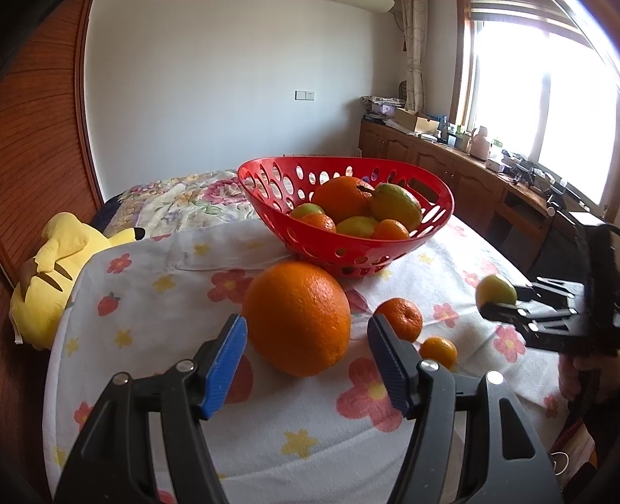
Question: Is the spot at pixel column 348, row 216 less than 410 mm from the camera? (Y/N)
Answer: Y.

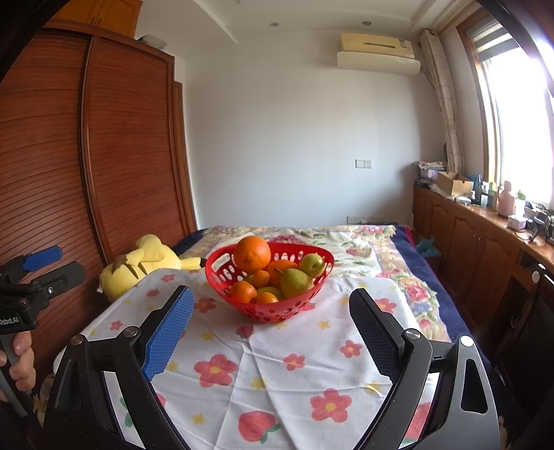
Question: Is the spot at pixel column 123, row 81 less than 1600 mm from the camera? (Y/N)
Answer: Y.

